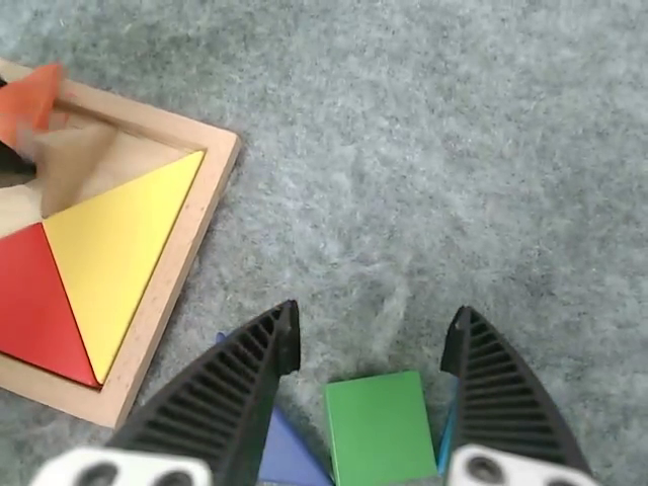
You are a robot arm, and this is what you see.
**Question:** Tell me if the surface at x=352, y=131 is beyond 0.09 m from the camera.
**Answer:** Yes.

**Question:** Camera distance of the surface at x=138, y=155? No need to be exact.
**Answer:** 0.20 m.

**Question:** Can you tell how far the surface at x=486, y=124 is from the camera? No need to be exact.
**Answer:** 0.21 m.

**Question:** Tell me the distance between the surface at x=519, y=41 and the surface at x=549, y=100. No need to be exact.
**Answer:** 0.03 m.

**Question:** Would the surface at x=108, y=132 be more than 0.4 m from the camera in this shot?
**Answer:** No.

